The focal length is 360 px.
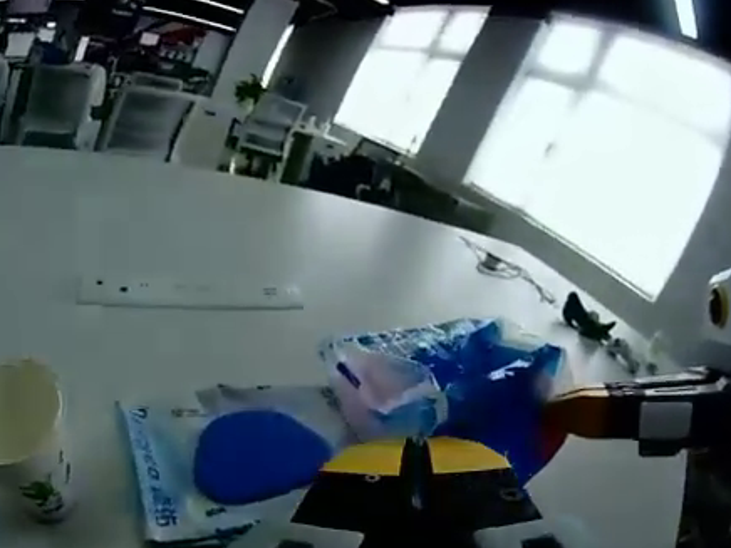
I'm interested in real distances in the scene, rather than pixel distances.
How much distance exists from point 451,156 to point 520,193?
2.427ft

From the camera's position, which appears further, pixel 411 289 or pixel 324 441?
pixel 411 289

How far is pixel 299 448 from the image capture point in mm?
250

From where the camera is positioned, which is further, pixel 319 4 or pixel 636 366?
pixel 319 4

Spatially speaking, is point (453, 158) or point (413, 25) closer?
point (453, 158)

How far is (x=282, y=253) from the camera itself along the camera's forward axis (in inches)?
22.91

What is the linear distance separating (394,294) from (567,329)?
0.572 m

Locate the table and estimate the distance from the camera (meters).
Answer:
[170, 233], 0.486 meters

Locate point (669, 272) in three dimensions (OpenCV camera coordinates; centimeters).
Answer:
(176.5, -2.8, 151.7)

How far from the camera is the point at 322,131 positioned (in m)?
3.337

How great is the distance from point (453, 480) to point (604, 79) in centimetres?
281.8

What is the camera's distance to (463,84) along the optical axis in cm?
279.3

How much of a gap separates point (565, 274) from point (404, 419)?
230.8 centimetres

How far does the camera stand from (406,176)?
2.712 meters

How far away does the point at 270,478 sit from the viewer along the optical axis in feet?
0.708

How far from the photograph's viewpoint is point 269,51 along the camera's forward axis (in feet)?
15.301

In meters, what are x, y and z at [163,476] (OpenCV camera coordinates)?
(-0.136, 0.128, 0.176)

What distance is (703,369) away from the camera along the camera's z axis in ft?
0.502

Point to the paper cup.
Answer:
(15,433)
